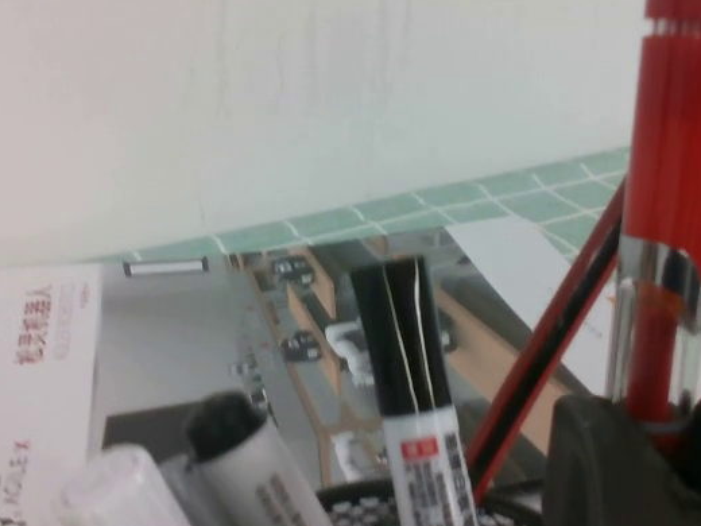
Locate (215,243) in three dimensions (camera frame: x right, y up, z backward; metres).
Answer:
(-0.077, 0.011, -0.462)

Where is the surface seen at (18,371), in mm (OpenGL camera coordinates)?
(-138, -45, -337)

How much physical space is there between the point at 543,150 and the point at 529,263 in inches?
7.35

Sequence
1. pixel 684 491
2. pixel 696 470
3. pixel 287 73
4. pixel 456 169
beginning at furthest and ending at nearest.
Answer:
pixel 456 169, pixel 287 73, pixel 696 470, pixel 684 491

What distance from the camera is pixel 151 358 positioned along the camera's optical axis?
0.351m

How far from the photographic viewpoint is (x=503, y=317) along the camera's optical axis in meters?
0.378

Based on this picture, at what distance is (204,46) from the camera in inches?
16.50

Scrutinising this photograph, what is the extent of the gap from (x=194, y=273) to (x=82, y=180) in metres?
0.074

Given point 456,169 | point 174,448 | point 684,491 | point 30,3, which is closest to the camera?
point 684,491

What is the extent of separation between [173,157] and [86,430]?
7.08 inches

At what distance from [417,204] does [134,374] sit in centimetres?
24.4

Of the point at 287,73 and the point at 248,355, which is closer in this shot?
the point at 248,355

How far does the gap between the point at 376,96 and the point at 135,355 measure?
22.5 centimetres

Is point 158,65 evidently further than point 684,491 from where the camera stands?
Yes

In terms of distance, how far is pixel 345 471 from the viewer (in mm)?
290

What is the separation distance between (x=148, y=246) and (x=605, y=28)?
342mm

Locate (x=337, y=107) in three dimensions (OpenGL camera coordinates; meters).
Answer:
(-0.008, 0.091, -0.479)

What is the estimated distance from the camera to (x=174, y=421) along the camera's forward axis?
311 millimetres

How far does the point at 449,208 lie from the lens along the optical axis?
20.60 inches

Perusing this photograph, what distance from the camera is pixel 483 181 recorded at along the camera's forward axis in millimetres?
567

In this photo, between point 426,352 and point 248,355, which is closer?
point 426,352

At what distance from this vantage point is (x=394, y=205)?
0.521 meters

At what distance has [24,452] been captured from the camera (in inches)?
11.54
